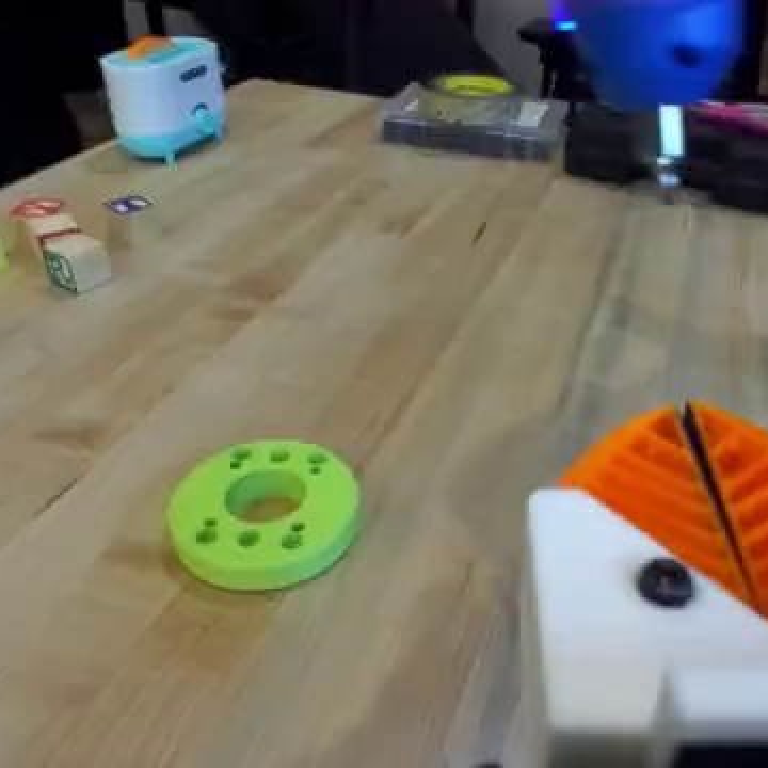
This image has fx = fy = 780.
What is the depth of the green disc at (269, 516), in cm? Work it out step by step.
True size: about 8.6 cm
Opposite edges: (169, 516), (357, 516)
Size in the image = 357 - 169 = 188 px
Depth = focal length * true size / size in the image = 780 * 8.6 / 188 = 35.7 cm
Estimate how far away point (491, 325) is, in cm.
55.8
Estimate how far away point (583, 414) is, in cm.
47.8
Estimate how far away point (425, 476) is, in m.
0.423
